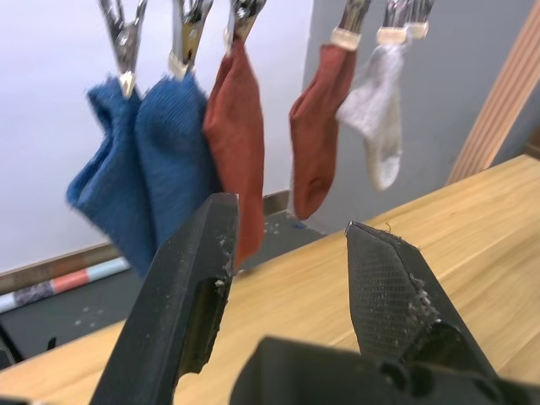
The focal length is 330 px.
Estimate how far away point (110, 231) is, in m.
0.172
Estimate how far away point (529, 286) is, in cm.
27.0
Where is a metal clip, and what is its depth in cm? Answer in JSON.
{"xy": [188, 17], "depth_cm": 17.9}
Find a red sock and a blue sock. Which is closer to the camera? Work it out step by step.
Red sock: at (314, 124), depth ≈ 26.5 cm
Blue sock: at (107, 191), depth ≈ 16.3 cm
Comparison: 16.3 < 26.5
Closer to the camera: blue sock
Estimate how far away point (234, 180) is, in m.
0.210
